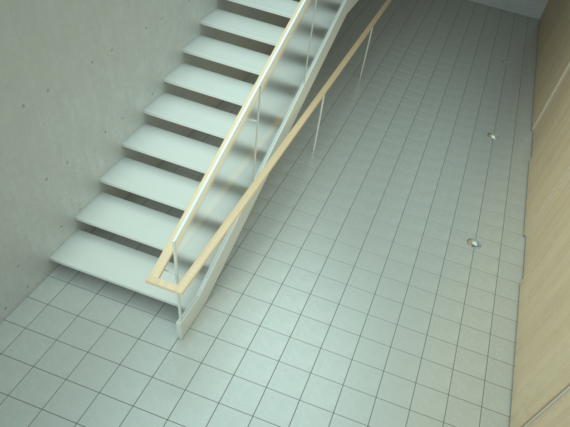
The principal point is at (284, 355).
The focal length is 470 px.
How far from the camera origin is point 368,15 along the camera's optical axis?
33.2ft

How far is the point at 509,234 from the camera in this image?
613 centimetres

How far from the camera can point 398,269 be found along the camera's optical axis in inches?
215

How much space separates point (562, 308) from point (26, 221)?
15.8 ft

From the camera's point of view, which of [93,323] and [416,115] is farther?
[416,115]

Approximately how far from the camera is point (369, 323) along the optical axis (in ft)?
16.1

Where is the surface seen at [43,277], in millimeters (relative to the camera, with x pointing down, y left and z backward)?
(-773, 2398, -4699)

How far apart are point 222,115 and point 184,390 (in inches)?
131

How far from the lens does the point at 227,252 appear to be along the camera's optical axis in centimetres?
490

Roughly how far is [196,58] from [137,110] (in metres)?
1.44

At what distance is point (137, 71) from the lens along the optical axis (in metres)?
4.97

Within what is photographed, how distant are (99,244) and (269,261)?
1.78 metres

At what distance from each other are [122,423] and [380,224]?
3.91 meters

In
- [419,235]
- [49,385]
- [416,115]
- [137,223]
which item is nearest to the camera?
[49,385]

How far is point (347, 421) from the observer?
4.19m

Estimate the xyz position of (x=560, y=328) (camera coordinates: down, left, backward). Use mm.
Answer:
(-224, -2361, -4057)

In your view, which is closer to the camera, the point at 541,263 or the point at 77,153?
the point at 77,153

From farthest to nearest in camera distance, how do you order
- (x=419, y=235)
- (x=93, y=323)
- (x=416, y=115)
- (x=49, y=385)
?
1. (x=416, y=115)
2. (x=419, y=235)
3. (x=93, y=323)
4. (x=49, y=385)

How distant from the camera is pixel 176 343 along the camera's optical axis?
446 cm

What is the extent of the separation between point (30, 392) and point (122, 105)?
3.10m

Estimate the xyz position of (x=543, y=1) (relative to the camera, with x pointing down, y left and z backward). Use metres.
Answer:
(-8.31, -6.07, -11.12)

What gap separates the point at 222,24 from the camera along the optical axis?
5.81m
